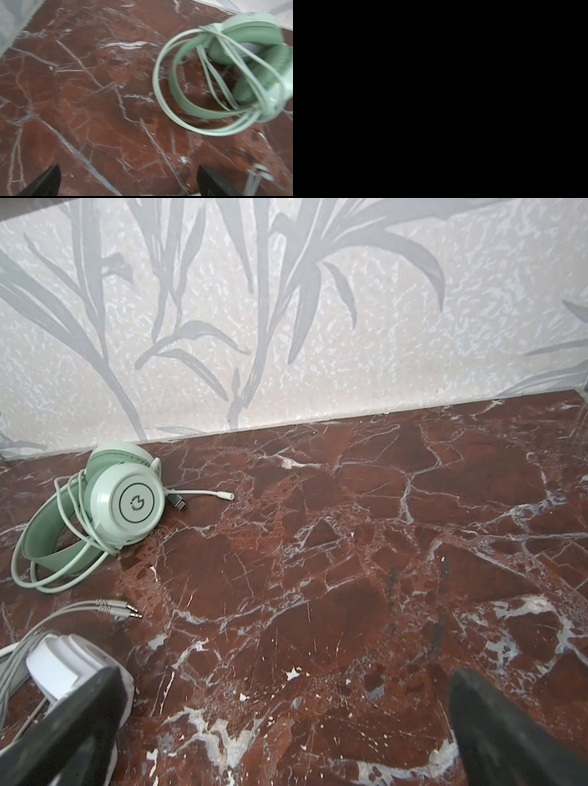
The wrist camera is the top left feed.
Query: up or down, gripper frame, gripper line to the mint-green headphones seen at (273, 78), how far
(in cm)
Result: 1.9 centimeters up.
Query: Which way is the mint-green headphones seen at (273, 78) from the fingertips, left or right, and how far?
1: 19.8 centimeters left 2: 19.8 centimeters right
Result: 2
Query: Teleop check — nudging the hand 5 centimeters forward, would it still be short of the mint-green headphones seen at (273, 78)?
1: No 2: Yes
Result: 2
